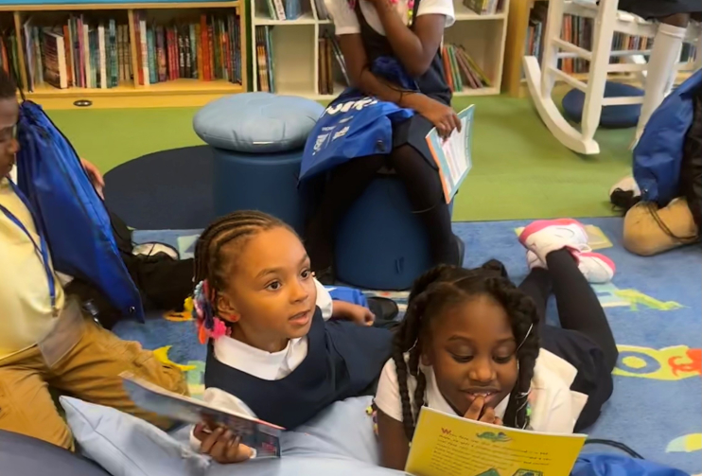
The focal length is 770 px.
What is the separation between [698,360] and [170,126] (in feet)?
6.92

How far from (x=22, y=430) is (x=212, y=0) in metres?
2.24

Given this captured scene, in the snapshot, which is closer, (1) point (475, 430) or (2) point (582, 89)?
(1) point (475, 430)

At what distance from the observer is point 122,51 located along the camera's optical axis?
3.23 metres

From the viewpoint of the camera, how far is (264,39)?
3.22 metres

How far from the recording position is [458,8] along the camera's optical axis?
340cm

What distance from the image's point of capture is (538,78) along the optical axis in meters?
3.15

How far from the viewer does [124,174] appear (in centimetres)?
258

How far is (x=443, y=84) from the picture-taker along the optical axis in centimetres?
205

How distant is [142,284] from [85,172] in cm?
48

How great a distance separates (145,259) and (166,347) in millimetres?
245

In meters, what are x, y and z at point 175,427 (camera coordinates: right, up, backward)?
(-0.31, -0.33, -1.36)

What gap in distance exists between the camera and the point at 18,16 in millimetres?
3084

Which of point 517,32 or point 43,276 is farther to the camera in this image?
point 517,32

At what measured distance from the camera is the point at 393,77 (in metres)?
1.98

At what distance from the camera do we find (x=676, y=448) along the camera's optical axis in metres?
1.46

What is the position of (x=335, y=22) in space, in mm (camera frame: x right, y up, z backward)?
(-41, 562, -2012)

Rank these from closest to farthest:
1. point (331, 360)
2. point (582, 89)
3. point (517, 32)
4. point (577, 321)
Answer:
point (331, 360) < point (577, 321) < point (582, 89) < point (517, 32)

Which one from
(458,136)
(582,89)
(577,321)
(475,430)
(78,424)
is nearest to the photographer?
(475,430)

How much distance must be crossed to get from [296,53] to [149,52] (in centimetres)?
63

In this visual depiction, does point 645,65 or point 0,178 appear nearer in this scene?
point 0,178

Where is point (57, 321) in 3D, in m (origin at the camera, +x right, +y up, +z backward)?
(-0.52, -0.15, -1.38)

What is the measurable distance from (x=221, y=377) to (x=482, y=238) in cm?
122
